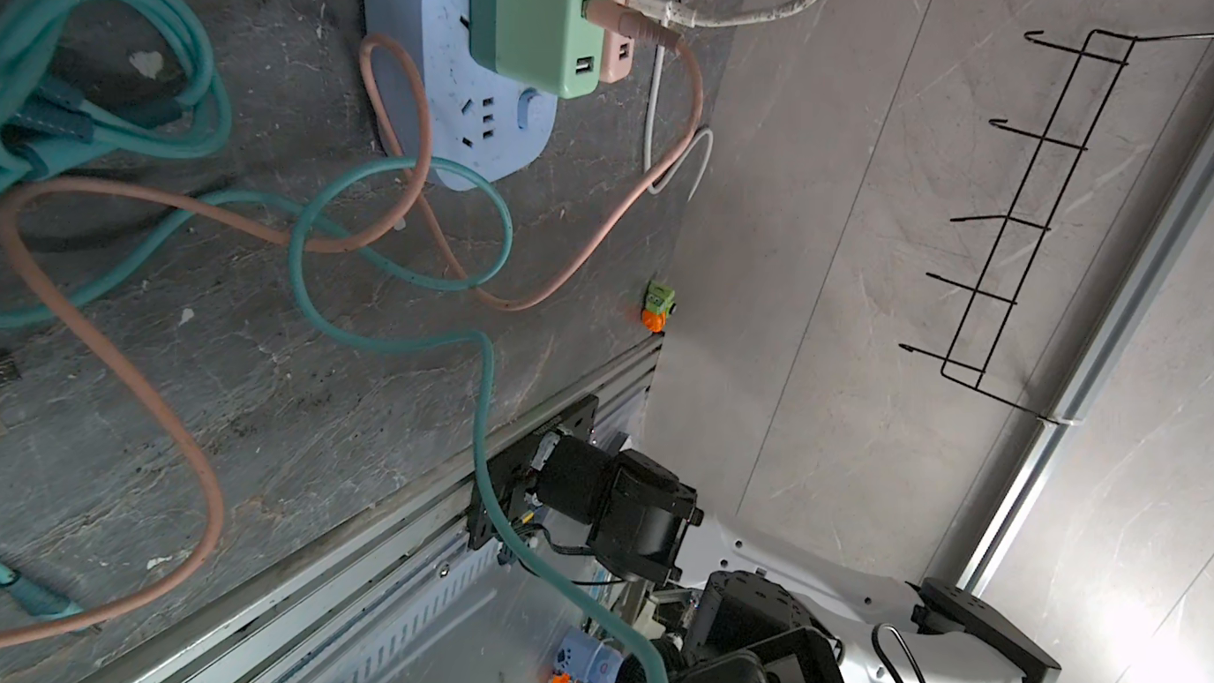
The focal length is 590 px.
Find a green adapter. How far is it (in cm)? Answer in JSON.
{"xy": [535, 41], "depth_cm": 21.7}
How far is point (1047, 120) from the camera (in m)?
0.602
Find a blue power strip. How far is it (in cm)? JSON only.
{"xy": [494, 118], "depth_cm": 26.1}
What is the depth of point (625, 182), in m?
0.498
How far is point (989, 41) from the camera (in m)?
0.603
